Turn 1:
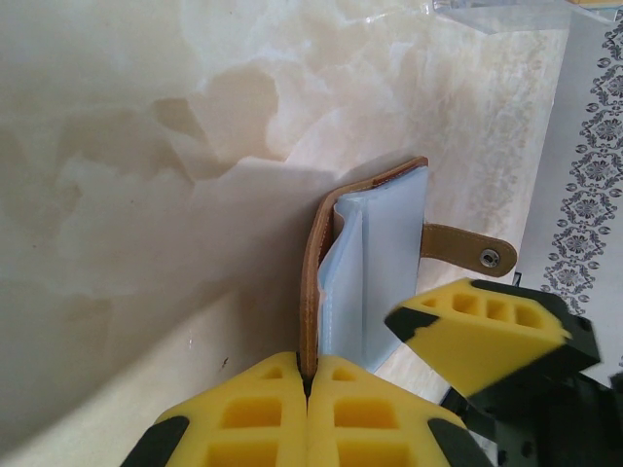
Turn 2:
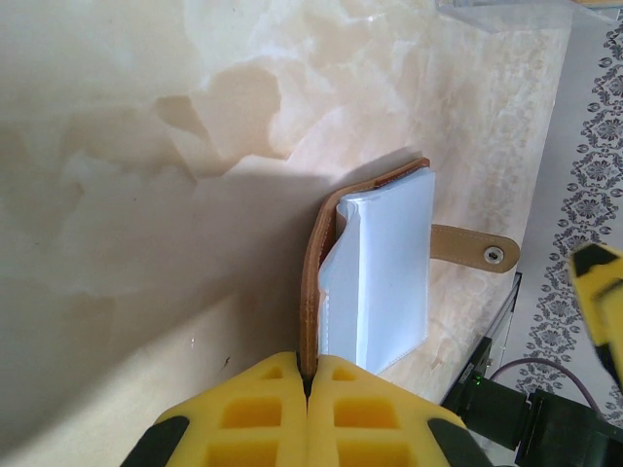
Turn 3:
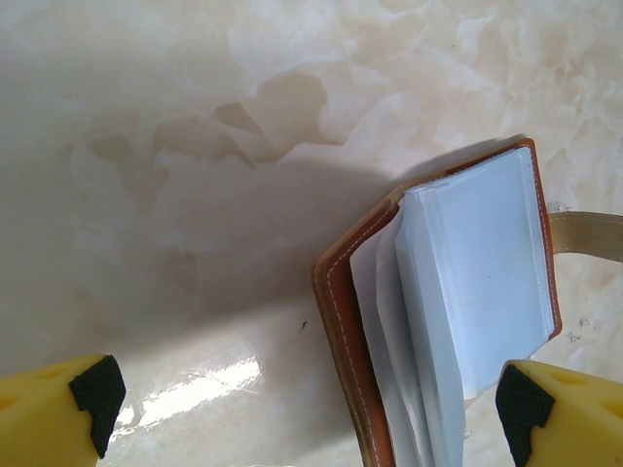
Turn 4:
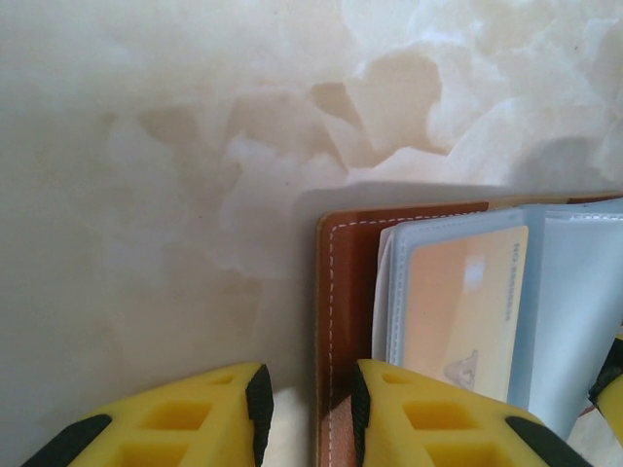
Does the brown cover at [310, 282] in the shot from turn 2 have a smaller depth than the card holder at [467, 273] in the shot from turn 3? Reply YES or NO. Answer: YES
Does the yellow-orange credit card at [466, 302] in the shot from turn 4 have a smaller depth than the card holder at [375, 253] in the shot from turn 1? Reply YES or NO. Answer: YES
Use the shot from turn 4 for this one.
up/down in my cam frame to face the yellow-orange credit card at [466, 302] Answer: up
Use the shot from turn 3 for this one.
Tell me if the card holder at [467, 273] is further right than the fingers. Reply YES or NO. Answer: YES
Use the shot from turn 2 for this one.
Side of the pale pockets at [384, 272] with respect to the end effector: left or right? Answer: right
